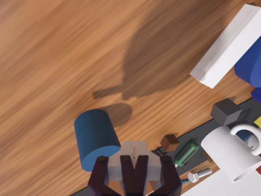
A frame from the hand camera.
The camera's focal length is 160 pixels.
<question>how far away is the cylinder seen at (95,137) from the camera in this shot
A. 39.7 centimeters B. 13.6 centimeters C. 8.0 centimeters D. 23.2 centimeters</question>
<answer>B</answer>
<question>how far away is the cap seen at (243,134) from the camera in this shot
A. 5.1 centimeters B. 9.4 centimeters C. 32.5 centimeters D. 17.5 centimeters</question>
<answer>C</answer>
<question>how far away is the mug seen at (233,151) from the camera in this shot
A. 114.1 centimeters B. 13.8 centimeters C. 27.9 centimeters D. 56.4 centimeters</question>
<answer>C</answer>
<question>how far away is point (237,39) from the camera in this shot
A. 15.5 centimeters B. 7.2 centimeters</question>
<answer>A</answer>
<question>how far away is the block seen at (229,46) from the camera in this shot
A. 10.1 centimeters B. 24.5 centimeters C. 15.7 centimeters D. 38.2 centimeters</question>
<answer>C</answer>
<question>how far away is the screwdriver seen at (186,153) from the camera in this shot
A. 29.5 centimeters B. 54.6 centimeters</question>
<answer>A</answer>
